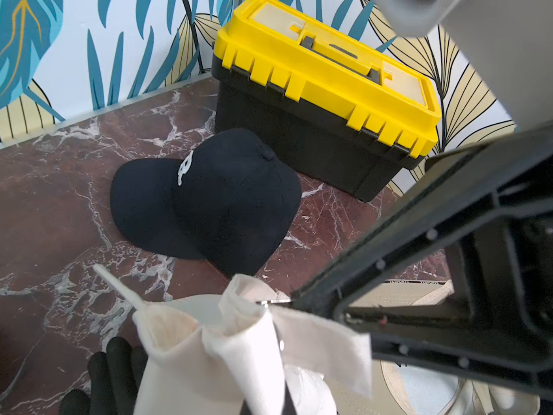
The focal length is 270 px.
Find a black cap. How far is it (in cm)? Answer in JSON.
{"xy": [208, 206], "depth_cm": 30.9}
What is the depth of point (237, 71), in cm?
38.0
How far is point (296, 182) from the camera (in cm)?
33.9
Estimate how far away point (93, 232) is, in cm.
32.9
